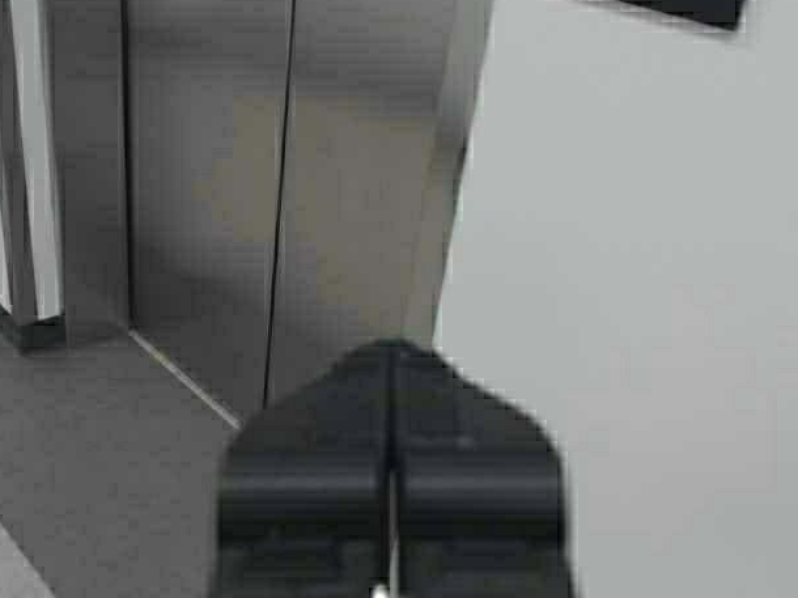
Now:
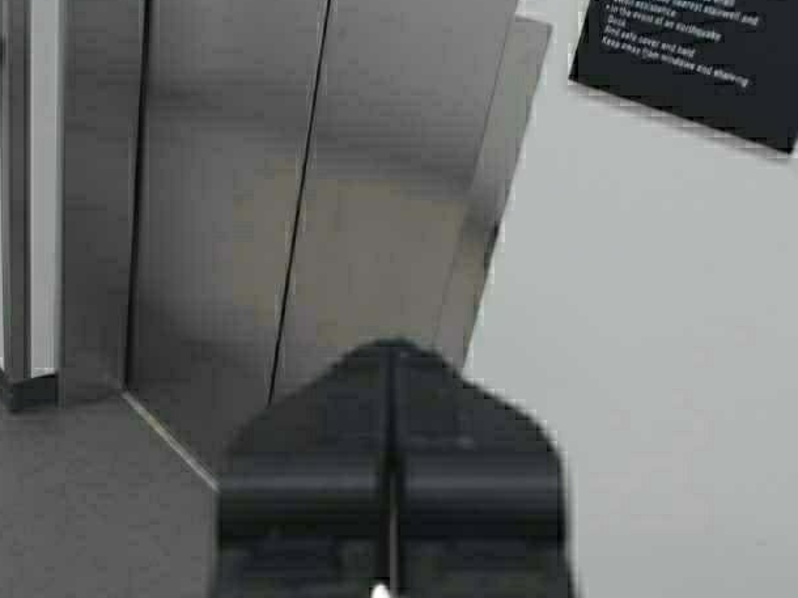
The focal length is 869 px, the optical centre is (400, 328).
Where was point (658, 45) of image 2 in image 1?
out of view
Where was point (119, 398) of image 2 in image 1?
[126, 336]
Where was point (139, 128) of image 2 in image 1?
[124, 68]
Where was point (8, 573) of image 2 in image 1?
[30, 506]
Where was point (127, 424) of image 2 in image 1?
[135, 362]
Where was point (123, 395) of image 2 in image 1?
[130, 333]
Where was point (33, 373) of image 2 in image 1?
[40, 313]
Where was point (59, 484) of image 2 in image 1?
[73, 422]
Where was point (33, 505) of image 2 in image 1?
[49, 442]
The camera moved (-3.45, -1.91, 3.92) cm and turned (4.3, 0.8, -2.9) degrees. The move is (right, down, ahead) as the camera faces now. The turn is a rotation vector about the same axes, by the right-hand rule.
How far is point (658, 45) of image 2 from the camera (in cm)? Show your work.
In image 1: out of view, so can't triangulate
Depth: about 71.8 cm
